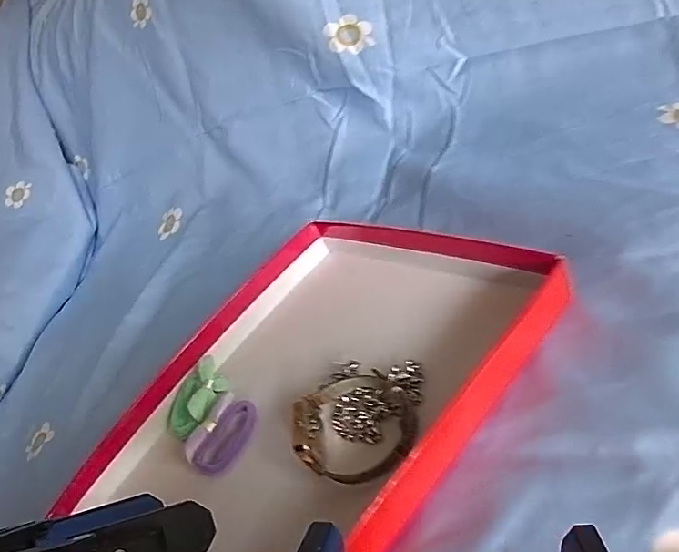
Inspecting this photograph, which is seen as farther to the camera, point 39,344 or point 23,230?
point 23,230

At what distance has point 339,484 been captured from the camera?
0.815 feet

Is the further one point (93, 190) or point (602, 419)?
point (93, 190)

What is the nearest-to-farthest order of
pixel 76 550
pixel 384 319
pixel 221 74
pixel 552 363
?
pixel 76 550 < pixel 552 363 < pixel 384 319 < pixel 221 74

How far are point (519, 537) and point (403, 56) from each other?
1.459 feet

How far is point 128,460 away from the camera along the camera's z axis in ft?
1.119

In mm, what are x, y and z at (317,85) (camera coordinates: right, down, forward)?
(-29, -196, 554)

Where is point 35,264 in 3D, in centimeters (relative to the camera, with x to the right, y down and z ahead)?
(-46.6, -3.9, 77.1)

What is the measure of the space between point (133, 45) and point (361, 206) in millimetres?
445

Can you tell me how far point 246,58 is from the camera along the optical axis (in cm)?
59.3

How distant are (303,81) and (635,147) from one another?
34.9cm

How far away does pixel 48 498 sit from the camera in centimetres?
41.0

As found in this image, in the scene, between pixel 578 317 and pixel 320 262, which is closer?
pixel 578 317

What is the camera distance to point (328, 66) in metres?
0.535

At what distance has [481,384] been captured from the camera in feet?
0.743

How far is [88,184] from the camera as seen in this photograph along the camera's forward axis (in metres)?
0.840

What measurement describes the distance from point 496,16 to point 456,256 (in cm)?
27.5

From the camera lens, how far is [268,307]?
0.398 metres

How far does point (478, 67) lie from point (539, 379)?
0.334 metres

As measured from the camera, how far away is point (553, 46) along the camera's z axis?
43.0cm

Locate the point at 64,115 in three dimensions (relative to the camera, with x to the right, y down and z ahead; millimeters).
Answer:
(-458, -280, 822)

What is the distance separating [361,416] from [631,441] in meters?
0.130

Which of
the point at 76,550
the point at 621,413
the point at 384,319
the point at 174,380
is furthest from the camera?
the point at 174,380
